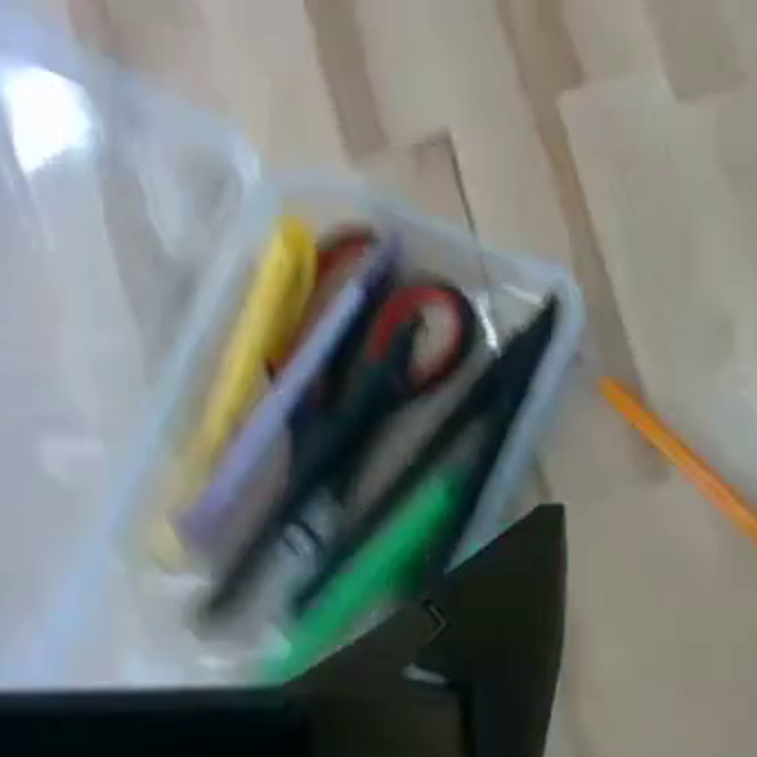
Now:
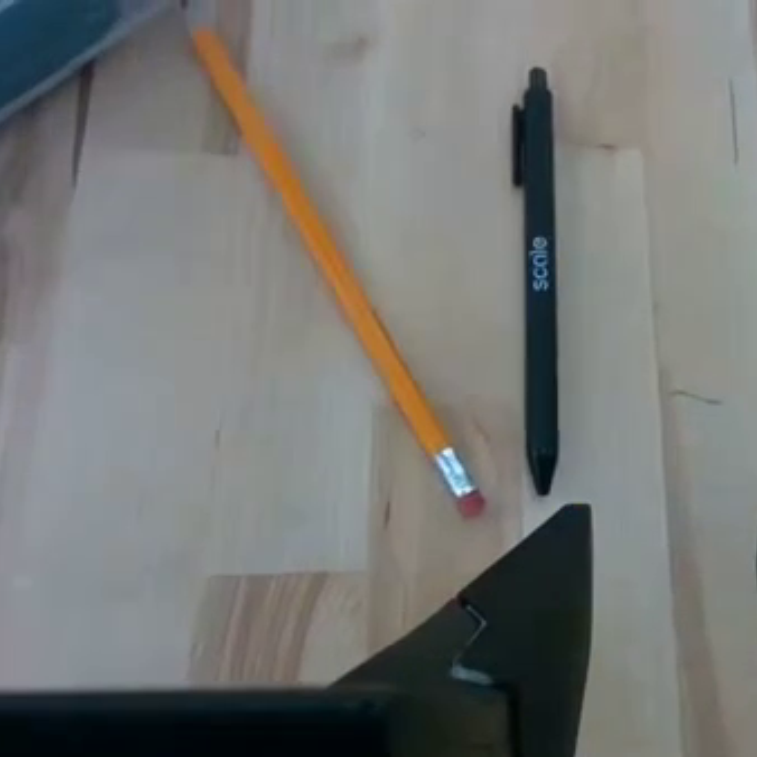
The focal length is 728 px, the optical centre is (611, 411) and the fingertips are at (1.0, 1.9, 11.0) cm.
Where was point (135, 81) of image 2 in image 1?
[564, 436]
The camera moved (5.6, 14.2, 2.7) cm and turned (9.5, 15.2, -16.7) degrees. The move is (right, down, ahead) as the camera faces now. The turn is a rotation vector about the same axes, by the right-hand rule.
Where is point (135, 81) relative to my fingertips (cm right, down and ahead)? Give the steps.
Same point in image 1: (564, 436)
Lens distortion: small
With the camera's turn undone = (564, 436) rotated by (-9.5, -15.2, 16.7) degrees = (337, 517)
Parallax in y = 517 − 81 = 436 px
Pixels from centre = 517 − 411 = 106 px
Depth = (focal length × move down − pixels from centre × move ahead) ÷ parallax = (728 × 14.2 − 106 × 2.7) ÷ 436 = (10337.6 − 286.2) ÷ 436 = 10051.4 ÷ 436 = 23.1 cm
Right of the camera ≈ -15.3 cm
Down from the camera ≈ -10.6 cm
From the fingertips = (right, down, depth) − fingertips = (-15.3, -10.6, 23.1) − (1.0, 1.9, 11.0) = (-16.3, -12.5, 12.1) cm
Between the fingers? no
